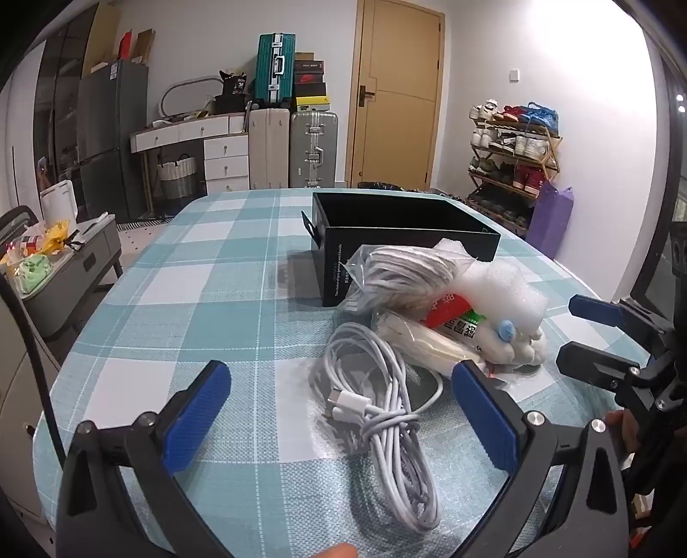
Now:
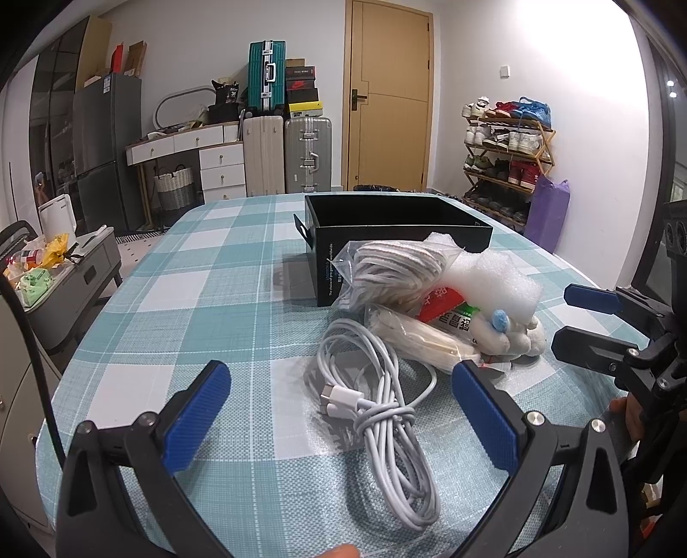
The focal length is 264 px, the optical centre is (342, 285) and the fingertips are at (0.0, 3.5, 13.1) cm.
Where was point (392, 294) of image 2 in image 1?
[401, 299]
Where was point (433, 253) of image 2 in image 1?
[445, 261]
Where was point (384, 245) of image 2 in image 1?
[398, 251]
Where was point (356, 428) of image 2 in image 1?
[362, 433]
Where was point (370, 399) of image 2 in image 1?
[377, 405]
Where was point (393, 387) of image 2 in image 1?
[400, 394]
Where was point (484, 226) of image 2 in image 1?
[492, 233]
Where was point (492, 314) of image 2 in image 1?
[499, 324]
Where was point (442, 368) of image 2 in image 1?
[448, 375]
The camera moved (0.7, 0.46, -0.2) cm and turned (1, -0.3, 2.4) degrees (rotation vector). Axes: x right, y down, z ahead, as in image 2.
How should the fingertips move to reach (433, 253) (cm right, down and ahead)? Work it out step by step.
Match in image 1: (445, 261)
Lens distortion: too large to triangulate
Depth by eye ≈ 14.0 cm
Right of the camera ≈ 5.1 cm
Down from the camera ≈ -1.8 cm
Offset = (right, down, depth) − fingertips = (5.1, -1.8, 14.0) − (0.0, 3.5, 13.1) = (5.1, -5.3, 0.9) cm
Between the fingers? no
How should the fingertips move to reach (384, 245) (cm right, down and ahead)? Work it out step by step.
Match in image 1: (398, 251)
Lens distortion: small
Corrected for the turn = (398, 251) rotated by (-1, 0.3, -2.4) degrees = (398, 253)
Disparity in x = 398 − 384 = 14 px
Pixels from centre = 398 − 342 = 56 px
Depth = (focal length × move right − pixels from centre × move ahead) / disparity = (264 × 0.7 − 56 × (-0.2)) / 14 = (184.8 − (-11.2)) / 14 = 196 / 14 = 14.0 cm
Right of the camera = (x − centre x) × depth / focal length = (384 − 342) × 14.0 / 264 = 2.2 cm
Down from the camera = (y − centre y) × depth / focal length = (245 − 285) × 14.0 / 264 = -2.1 cm
Offset = (right, down, depth) − fingertips = (2.2, -2.1, 14.0) − (0.0, 3.5, 13.1) = (2.2, -5.6, 0.9) cm
Between the fingers? no
